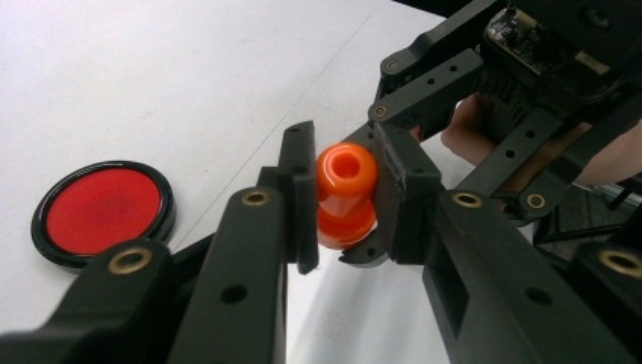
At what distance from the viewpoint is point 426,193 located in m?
0.08

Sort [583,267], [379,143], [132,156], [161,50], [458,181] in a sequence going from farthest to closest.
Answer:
1. [161,50]
2. [458,181]
3. [132,156]
4. [379,143]
5. [583,267]

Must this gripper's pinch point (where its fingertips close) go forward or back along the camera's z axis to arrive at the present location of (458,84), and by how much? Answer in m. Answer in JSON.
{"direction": "forward", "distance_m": 0.024}

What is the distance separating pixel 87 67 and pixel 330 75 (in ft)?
0.67

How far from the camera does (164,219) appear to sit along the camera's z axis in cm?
18.2

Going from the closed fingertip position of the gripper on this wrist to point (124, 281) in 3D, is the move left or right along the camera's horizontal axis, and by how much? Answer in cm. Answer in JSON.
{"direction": "left", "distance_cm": 3.8}

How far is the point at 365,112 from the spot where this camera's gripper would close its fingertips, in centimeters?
18.4

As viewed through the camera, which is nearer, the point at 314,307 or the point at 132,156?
the point at 314,307

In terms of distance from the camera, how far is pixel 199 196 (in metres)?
0.21

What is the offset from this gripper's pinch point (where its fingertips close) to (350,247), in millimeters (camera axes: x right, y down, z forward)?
(6, 28, 9)

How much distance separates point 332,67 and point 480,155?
190 mm

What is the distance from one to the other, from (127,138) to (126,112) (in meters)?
0.03

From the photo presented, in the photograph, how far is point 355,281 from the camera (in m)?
0.19

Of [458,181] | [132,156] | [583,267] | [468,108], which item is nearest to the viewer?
[583,267]

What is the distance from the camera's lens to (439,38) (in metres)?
0.13

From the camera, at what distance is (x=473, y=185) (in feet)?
0.37

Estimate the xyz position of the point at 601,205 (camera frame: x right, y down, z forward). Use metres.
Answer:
(1.034, 0.085, 1.199)

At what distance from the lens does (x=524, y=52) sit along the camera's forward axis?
0.396 ft

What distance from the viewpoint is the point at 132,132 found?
0.23 m

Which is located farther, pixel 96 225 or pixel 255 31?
pixel 255 31

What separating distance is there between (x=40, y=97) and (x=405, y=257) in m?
0.28

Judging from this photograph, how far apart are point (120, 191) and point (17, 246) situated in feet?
0.18

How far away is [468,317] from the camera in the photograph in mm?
62

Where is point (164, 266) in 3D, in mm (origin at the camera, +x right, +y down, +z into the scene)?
(-29, 16, 61)

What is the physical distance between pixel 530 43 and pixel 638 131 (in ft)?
0.23

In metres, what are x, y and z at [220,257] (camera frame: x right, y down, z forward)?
(-0.019, 0.014, 0.061)

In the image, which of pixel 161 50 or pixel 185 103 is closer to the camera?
pixel 185 103
